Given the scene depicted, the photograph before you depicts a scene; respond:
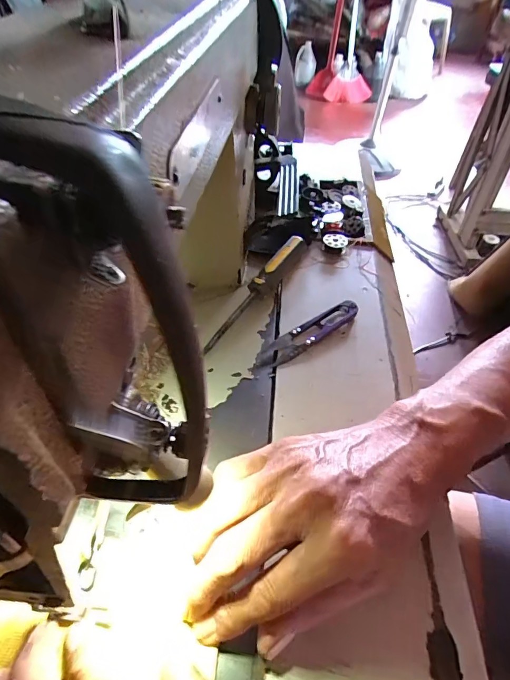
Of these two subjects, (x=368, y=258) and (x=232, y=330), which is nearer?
(x=232, y=330)

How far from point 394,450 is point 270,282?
8.21 inches

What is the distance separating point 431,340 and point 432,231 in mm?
874

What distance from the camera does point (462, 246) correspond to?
1738 mm

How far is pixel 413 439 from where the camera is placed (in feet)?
0.745

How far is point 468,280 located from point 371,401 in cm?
145.3

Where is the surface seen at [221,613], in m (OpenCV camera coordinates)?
(-0.016, 0.129, 0.195)

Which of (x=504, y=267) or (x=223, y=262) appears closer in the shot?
(x=223, y=262)

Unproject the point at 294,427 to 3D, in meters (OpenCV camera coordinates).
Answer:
(0.028, 0.062, 0.292)

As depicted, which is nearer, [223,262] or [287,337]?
[287,337]

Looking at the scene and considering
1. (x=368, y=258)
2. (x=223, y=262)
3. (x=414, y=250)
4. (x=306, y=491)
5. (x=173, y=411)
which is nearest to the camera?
(x=306, y=491)

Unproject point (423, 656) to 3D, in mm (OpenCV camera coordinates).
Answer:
(82, 155, 203)

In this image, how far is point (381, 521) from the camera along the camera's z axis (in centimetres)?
18.8

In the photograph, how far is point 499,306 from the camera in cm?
157.8

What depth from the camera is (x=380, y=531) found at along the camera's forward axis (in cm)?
18.6

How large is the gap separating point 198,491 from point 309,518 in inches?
2.35

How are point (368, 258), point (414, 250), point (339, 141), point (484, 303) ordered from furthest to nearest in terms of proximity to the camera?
point (339, 141) > point (414, 250) > point (484, 303) > point (368, 258)

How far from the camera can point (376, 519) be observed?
0.187 m

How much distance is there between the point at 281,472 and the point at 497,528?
1.048ft

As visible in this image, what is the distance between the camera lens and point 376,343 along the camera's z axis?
352 millimetres

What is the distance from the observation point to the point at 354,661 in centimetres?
20.0

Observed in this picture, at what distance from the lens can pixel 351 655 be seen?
201 millimetres

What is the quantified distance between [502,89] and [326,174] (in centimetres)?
135.2
